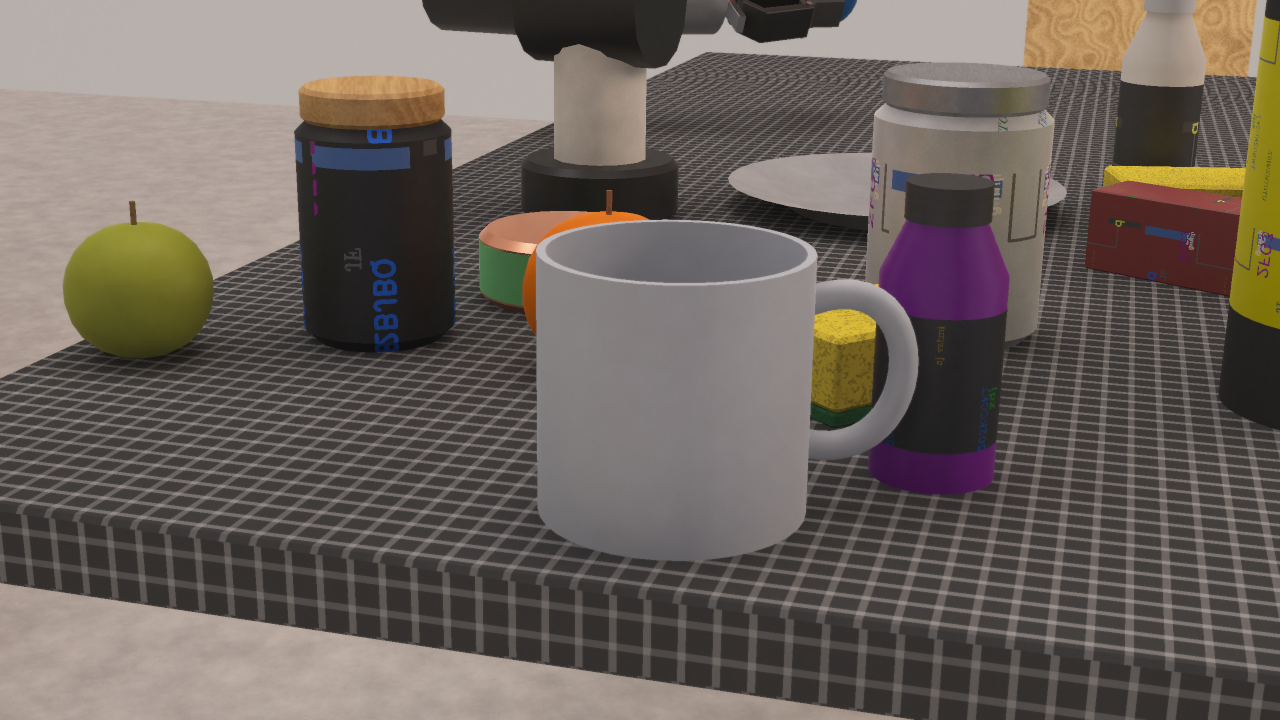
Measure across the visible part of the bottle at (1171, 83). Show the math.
True span ≈ 4.8 cm
Opposite edges: (1121, 79), (1203, 87)
Span in the image = √((1203 − 1121)² + (87 − 79)²) = 82 px
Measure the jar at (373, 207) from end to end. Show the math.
True span ≈ 12.1 cm
Opposite edges: (371, 76), (377, 351)
Span in the image = √((377 − 371)² + (351 − 76)²) = 275 px
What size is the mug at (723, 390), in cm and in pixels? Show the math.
True span ≈ 12.6 cm
Opposite edges: (537, 390), (913, 390)
Span in the image = 913 − 537 = 376 px
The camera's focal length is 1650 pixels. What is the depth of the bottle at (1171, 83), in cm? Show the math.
Distance from the camera = focal length × true span / span in the image = 1650 × 4.8 / 82 = 96.6 cm
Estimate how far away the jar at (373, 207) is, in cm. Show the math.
Distance from the camera = focal length × true span / span in the image = 1650 × 12.1 / 275 = 72.6 cm
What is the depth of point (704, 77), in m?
1.615
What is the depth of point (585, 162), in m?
0.973
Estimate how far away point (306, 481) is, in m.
0.580
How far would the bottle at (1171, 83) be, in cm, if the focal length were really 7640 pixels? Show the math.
Distance from the camera = focal length × true span / span in the image = 7640 × 4.8 / 82 = 447.2 cm
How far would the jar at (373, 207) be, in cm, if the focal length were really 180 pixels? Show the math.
Distance from the camera = focal length × true span / span in the image = 180 × 12.1 / 275 = 7.9 cm
